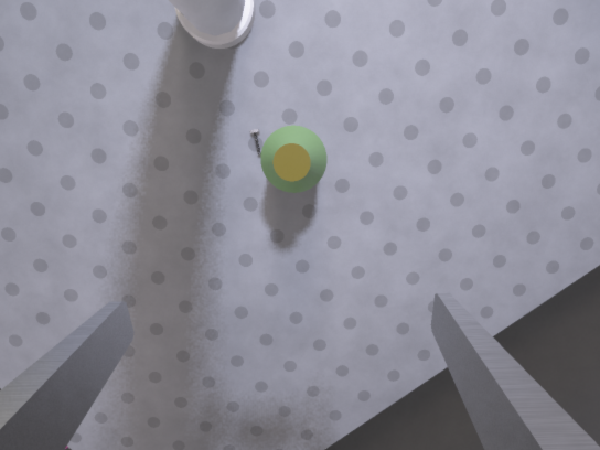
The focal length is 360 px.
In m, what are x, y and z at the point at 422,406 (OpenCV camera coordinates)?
(0.233, 0.342, 0.659)

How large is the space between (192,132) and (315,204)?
18.2cm

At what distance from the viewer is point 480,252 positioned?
487 millimetres

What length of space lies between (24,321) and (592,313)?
88.2cm

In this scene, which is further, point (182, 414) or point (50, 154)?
point (182, 414)

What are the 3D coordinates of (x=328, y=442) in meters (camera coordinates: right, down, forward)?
(0.045, 0.345, 0.560)

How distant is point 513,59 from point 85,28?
0.521m

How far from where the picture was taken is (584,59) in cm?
43.0

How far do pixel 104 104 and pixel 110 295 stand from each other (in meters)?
0.255

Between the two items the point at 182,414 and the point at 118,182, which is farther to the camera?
the point at 182,414

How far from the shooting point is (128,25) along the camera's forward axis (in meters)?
0.432

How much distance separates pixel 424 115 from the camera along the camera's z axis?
17.66 inches

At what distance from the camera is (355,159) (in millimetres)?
462

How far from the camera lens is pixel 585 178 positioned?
0.463m

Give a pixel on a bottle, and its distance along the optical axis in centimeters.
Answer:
(293,159), 28.5 centimeters

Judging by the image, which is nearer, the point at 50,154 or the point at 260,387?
the point at 50,154

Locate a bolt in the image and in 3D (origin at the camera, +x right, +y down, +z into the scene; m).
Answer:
(256, 139), at (-0.054, -0.108, 0.451)

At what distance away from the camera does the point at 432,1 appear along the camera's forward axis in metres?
0.420

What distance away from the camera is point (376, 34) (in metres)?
0.429
